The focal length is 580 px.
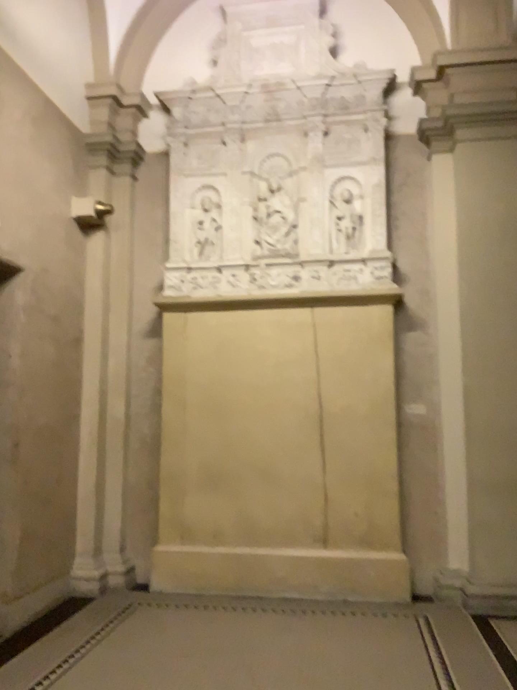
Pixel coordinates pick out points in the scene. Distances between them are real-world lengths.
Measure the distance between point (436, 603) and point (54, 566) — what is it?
10.3 ft

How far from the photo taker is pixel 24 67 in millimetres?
4508

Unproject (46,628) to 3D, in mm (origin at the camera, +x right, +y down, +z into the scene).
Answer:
(-1570, 2090, 4262)

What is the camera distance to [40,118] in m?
4.79

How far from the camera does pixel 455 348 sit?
195 inches

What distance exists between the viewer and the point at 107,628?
4223mm

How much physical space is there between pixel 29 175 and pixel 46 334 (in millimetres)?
1273

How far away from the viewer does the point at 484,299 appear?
15.9ft

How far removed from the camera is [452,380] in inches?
196

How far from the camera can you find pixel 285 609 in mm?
4629

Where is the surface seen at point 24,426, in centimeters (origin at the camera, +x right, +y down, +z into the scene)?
(-181, 63, 445)

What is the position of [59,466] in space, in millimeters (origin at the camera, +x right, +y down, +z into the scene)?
(-1715, 1054, 4969)

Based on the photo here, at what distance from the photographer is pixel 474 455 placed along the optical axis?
4.82m

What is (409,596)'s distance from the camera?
4.96 meters
